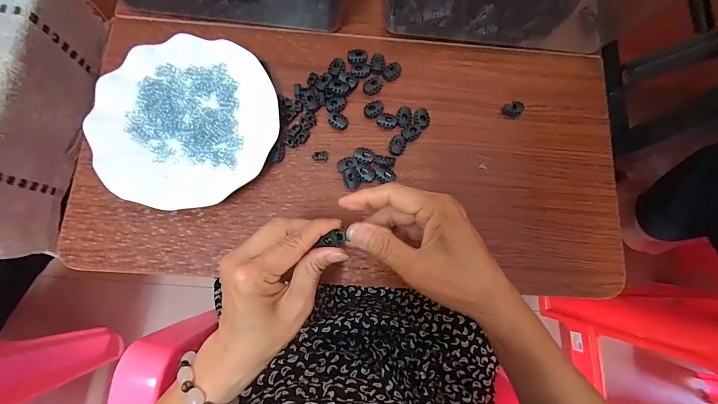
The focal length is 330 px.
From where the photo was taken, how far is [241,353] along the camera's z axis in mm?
240

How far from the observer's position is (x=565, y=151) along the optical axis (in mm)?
367

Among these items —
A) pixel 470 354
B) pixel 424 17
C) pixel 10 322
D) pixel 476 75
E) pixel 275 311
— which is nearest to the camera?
pixel 275 311

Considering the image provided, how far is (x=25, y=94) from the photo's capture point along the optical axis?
0.401m

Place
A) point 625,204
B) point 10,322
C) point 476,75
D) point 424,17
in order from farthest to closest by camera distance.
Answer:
point 625,204, point 10,322, point 476,75, point 424,17

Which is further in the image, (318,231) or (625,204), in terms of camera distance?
(625,204)

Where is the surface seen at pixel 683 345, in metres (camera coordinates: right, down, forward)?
(0.552, 0.244, 0.554)

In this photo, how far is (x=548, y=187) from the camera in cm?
36.1

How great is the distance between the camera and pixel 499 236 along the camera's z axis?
0.352 metres

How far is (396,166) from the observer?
1.179 ft

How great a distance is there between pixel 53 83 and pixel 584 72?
2.249 feet

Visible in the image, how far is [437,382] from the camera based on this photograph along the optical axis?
0.407 metres

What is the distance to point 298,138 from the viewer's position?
0.356 m

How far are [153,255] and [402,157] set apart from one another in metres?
0.278

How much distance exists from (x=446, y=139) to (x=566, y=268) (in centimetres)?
18.6

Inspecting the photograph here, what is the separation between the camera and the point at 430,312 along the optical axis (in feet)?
1.516

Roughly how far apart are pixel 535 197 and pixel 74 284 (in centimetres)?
101.0

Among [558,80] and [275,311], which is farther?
[558,80]

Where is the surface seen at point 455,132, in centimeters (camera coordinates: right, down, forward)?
(11.0, -7.8, 37.0)

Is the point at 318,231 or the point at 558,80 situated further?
the point at 558,80

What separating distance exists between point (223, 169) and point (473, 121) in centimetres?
27.9

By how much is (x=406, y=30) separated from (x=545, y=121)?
191 millimetres

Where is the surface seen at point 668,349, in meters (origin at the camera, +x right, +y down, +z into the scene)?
(0.547, 0.261, 0.576)
